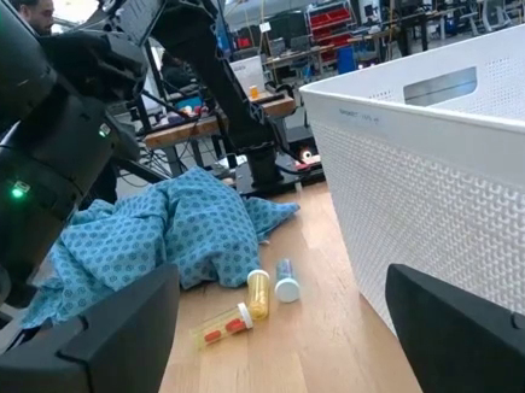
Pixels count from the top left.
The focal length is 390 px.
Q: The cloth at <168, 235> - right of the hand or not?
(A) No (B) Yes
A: (A) No
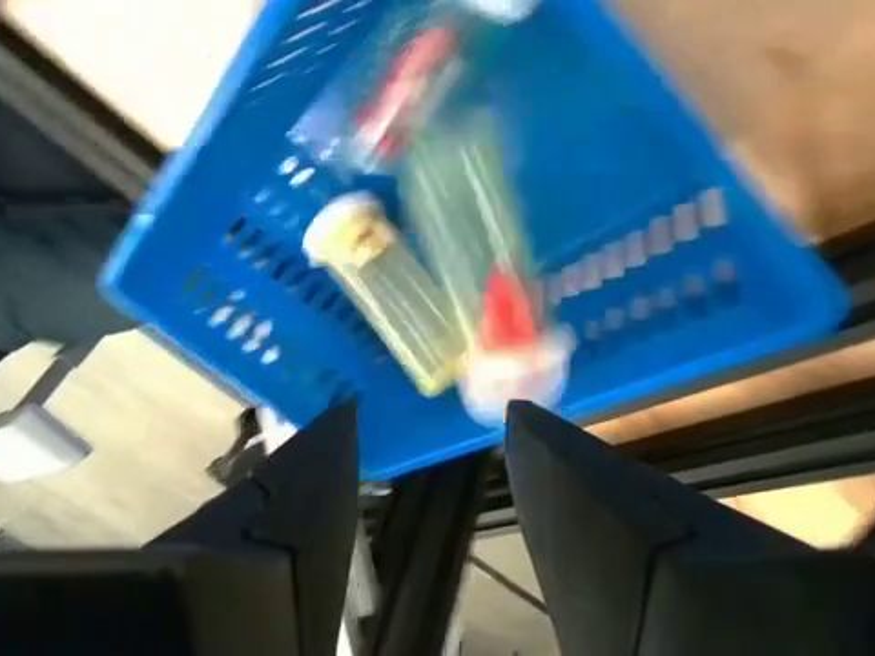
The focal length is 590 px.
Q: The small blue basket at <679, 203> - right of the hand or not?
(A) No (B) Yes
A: (B) Yes
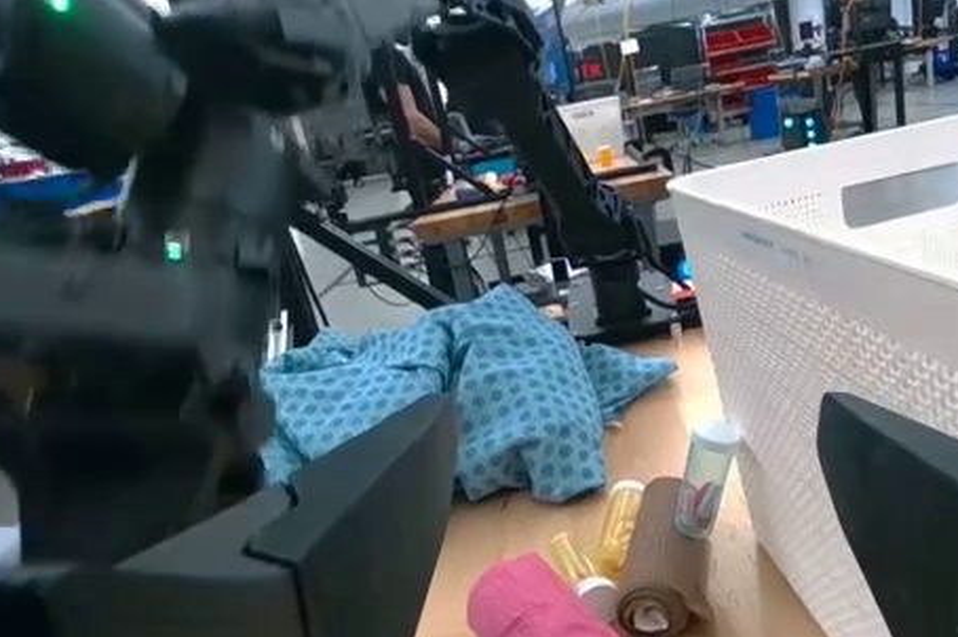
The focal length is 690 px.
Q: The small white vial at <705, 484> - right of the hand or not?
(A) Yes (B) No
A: (A) Yes
